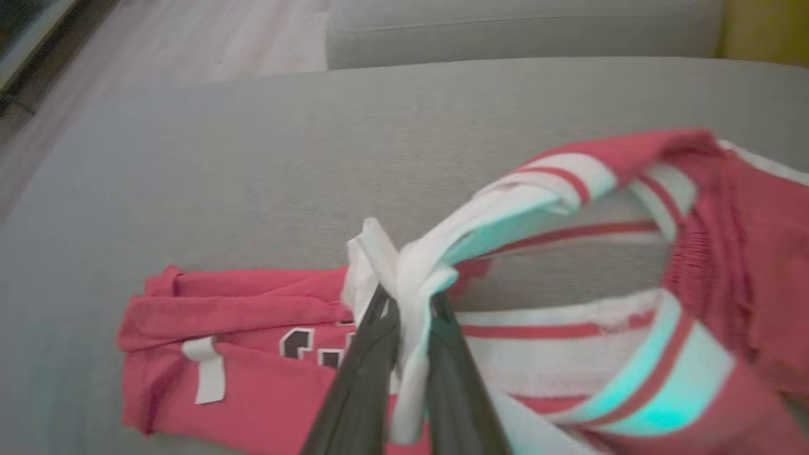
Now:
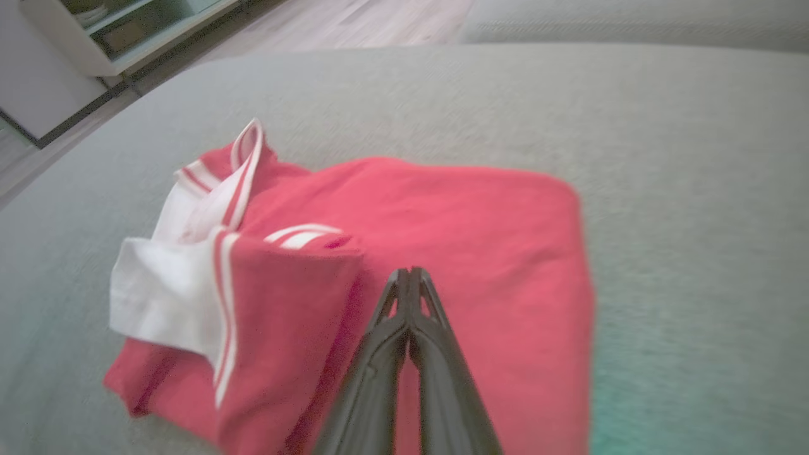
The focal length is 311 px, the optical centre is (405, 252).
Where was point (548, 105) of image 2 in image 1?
[373, 161]
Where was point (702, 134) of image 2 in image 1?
[463, 180]
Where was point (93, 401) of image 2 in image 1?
[126, 428]
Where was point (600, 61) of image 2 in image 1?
[415, 104]
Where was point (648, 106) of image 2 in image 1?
[436, 156]
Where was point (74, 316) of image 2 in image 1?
[89, 377]
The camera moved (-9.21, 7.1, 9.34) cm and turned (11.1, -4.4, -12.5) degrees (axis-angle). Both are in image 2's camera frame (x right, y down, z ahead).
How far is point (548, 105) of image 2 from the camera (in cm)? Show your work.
Same point in image 1: (373, 161)
Lens distortion: small
Corrected for the turn = (373, 161) rotated by (-11.1, 4.4, 12.5) degrees = (411, 221)
Shift in x = 411 - 548 = -137 px
Pixels from centre = 411 - 405 = 6 px
Depth = (focal length * move right - pixels from centre * move ahead) / shift = (311 * (-9.21) - 6 * 9.34) / (-137) = (-2864.31 - 56.04) / (-137) = -2920.35 / (-137) = 21.3 cm
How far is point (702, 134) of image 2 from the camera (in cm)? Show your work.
Same point in image 1: (463, 180)
Lens distortion: too large to triangulate
Depth by eye ~ 16.8 cm
